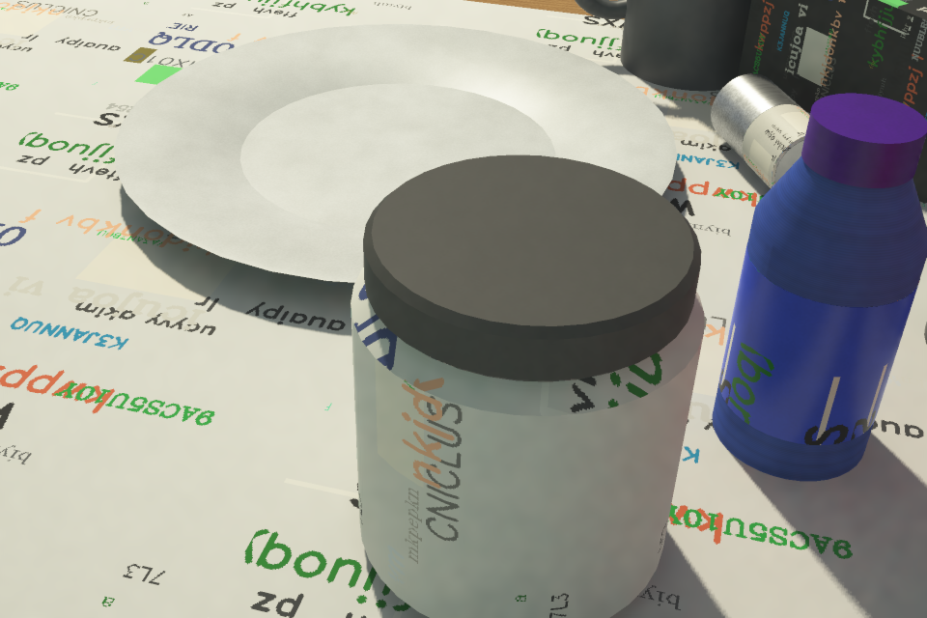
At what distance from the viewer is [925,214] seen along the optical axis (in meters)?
0.474

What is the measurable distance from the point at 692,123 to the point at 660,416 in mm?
313

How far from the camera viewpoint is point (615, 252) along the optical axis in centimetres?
25.6

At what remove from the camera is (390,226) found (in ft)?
0.862

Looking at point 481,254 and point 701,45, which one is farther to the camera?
point 701,45

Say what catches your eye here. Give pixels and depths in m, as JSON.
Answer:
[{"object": "battery", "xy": [760, 125], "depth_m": 0.478}, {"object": "bottle", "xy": [825, 293], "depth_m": 0.302}]

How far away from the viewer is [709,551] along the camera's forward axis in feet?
1.040

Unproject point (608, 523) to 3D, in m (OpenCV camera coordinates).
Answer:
(0.035, 0.051, 0.266)

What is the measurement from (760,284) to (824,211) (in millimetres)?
29

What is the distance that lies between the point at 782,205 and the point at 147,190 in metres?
0.256

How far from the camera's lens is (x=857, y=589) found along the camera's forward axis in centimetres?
30.7

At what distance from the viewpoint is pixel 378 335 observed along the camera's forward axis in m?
0.257

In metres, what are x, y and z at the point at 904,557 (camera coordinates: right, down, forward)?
(0.125, 0.071, 0.317)

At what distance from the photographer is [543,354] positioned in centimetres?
23.4

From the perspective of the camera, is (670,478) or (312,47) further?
(312,47)

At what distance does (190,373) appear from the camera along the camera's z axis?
1.232 feet

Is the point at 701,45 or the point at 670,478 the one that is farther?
the point at 701,45

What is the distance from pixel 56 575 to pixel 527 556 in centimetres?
13.2
